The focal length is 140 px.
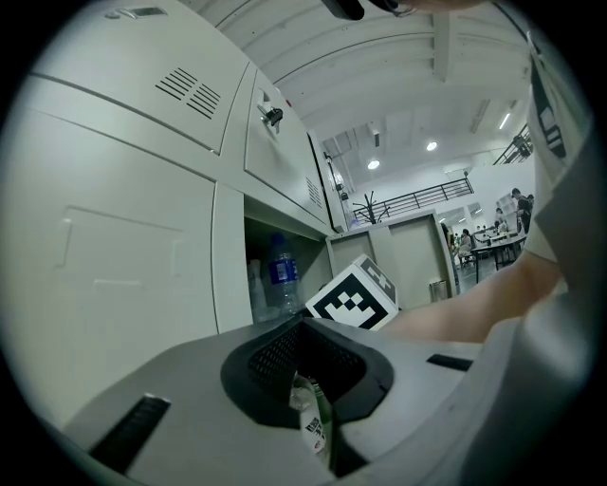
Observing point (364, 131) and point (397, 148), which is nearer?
point (364, 131)

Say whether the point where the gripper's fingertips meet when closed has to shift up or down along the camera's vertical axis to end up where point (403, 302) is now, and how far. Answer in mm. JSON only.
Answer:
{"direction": "down", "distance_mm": 72}

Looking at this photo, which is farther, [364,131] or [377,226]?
[364,131]

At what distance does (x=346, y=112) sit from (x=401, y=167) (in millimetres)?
5037

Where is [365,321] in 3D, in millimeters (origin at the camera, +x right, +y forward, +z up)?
(57, 118, -73)

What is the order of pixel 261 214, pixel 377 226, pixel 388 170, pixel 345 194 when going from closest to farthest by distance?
pixel 261 214 → pixel 377 226 → pixel 345 194 → pixel 388 170

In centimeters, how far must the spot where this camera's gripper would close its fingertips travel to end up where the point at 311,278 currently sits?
25.9

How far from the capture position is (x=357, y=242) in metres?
0.316

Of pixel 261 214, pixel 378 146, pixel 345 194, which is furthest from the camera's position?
pixel 378 146

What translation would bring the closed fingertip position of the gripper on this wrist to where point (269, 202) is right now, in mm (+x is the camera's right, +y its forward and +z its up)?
(-48, 53, 101)

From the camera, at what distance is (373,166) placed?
4.513m

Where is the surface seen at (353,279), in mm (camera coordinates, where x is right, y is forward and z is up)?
(46, 128, -34)

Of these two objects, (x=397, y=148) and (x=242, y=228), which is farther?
(x=397, y=148)

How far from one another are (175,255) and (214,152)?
97 millimetres

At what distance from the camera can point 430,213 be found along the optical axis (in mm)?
244

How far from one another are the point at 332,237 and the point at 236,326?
28.0 cm

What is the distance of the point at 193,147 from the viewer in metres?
0.085

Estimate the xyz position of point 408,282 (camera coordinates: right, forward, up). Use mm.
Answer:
(220, 258, -83)

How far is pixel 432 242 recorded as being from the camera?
0.245 meters

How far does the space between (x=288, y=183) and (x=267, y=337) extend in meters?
0.212

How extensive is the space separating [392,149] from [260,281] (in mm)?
5554

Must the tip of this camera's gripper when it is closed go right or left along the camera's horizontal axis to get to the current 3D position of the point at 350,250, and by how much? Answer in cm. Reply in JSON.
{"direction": "right", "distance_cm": 9.9}

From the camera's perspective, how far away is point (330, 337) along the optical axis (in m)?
0.073

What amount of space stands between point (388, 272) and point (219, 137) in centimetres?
34.7

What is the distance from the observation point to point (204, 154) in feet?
0.305

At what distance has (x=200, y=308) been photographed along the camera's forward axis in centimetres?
7.0

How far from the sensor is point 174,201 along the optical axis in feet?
0.227
